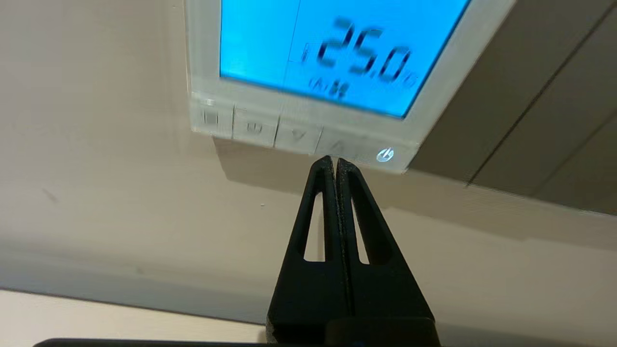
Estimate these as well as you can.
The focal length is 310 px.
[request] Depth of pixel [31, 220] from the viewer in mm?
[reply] It's about 204 mm away.
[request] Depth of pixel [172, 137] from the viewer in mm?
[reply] It's about 146 mm away.
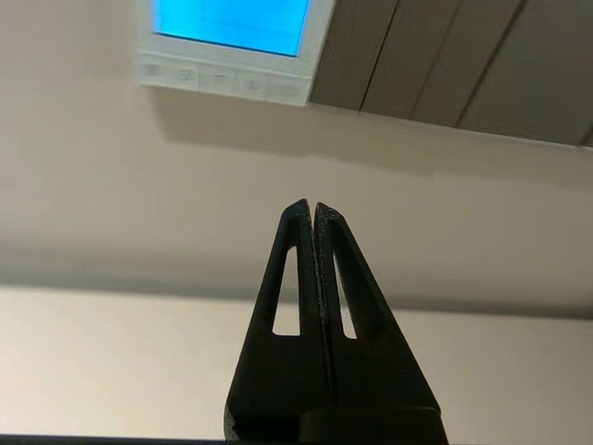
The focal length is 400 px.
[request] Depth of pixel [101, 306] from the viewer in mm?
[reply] It's about 297 mm away.
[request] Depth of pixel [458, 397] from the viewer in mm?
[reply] It's about 313 mm away.
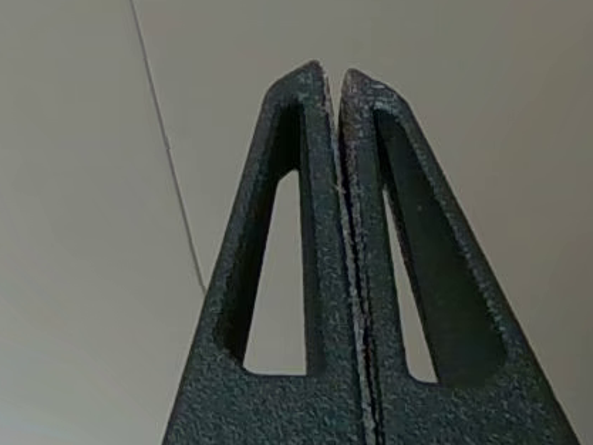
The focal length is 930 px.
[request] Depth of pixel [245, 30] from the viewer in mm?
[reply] It's about 312 mm away.
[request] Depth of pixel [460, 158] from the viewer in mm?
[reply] It's about 351 mm away.
